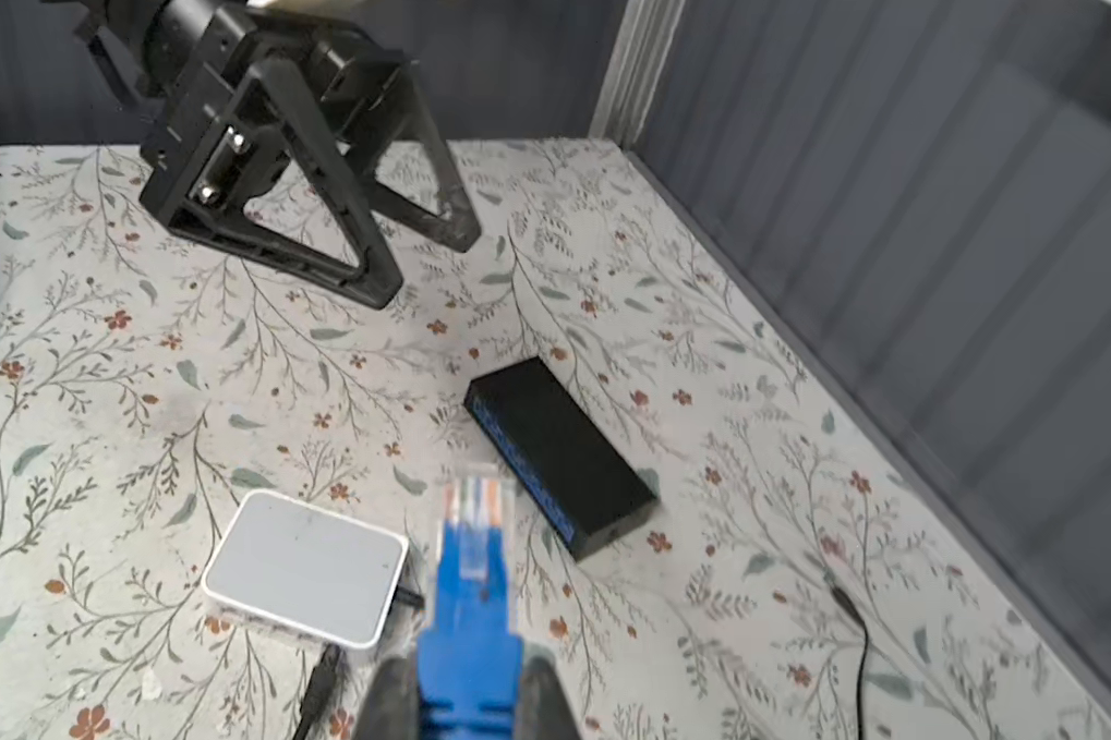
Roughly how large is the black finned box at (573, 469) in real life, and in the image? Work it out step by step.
True span: about 14.1 cm
Opposite edges: (501, 369), (620, 534)
Span in the image = sqrt((620 - 501)^2 + (534 - 369)^2) = 203 px
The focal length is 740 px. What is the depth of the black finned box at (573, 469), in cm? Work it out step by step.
Distance = focal length * true span / span in the image = 740 * 14.1 / 203 = 51.4 cm
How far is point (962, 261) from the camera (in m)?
0.584
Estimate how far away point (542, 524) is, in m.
0.503
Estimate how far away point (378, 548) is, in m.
0.441
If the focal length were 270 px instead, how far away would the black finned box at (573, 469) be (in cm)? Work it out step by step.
Distance = focal length * true span / span in the image = 270 * 14.1 / 203 = 18.8 cm
